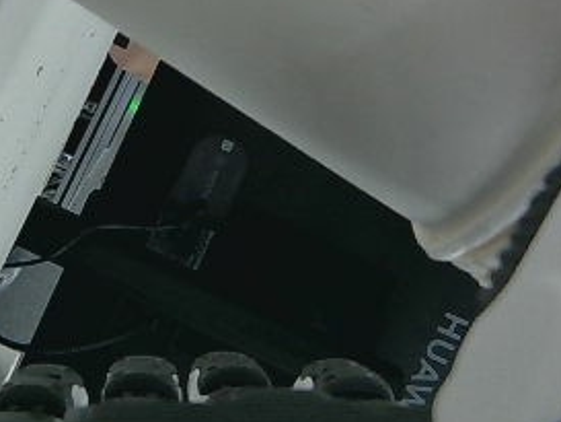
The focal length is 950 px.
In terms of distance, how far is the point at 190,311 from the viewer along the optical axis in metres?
0.620

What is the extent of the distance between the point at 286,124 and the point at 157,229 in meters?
0.557

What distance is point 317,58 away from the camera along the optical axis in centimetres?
15.0

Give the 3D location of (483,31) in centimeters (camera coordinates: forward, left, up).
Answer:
(14.2, -2.9, 2.6)

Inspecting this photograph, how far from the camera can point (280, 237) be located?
702 mm

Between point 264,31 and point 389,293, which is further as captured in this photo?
point 389,293

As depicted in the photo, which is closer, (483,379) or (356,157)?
(483,379)

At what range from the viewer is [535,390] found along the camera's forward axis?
92mm

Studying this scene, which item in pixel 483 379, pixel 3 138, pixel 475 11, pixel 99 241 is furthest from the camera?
pixel 99 241

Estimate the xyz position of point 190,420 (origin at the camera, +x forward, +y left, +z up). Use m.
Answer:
(0.109, 0.010, -0.023)

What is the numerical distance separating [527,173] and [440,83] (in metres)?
0.019

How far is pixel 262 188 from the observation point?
2.287 ft

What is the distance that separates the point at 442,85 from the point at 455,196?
0.066 ft

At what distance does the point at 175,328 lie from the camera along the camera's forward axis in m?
0.715

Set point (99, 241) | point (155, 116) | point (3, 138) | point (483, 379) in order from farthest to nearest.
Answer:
point (155, 116) > point (99, 241) > point (3, 138) > point (483, 379)

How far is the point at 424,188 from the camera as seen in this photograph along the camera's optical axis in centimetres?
16.0

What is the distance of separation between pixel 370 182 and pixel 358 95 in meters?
0.020

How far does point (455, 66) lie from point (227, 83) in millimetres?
41

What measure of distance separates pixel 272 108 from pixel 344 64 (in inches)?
0.76

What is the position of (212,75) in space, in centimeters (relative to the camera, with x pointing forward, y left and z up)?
(16.5, 1.2, 2.4)

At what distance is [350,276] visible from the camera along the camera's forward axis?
0.705 metres

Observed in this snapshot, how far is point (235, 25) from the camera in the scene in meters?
0.152

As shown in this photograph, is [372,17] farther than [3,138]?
No
